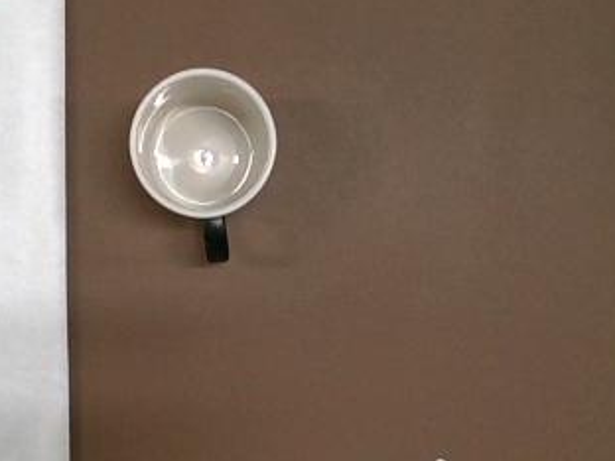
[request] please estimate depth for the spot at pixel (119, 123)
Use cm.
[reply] 57.6
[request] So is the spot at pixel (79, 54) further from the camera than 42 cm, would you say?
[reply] Yes
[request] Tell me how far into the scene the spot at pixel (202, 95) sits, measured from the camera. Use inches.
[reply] 21.9
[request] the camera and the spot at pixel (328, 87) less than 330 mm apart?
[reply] No
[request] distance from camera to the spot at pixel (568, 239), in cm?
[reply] 61.4
